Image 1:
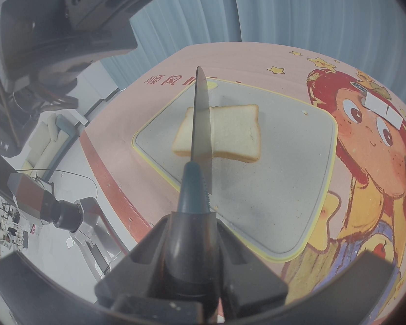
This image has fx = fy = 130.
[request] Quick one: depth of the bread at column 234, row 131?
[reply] 13.8 cm
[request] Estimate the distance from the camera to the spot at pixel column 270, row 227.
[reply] 9.8 cm
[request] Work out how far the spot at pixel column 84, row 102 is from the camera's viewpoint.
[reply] 213.0 cm
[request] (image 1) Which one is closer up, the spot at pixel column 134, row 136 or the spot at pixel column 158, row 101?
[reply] The spot at pixel column 134, row 136
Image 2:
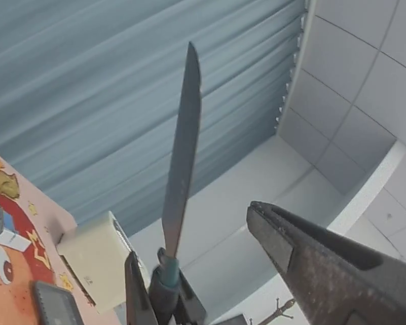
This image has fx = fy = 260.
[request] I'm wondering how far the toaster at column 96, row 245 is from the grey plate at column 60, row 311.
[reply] 21.1 cm
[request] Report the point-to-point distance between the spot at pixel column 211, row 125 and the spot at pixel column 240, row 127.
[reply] 54.9 cm
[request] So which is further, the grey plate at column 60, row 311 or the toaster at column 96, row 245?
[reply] The toaster
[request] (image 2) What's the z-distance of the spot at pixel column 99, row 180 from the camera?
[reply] 180.3 cm
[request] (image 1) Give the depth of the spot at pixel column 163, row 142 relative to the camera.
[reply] 17.1 cm
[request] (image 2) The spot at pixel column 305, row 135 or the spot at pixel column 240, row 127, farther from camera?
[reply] The spot at pixel column 305, row 135
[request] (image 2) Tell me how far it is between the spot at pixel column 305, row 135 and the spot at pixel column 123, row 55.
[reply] 262.9 cm
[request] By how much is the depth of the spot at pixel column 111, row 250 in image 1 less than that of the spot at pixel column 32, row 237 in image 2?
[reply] 28.0 cm
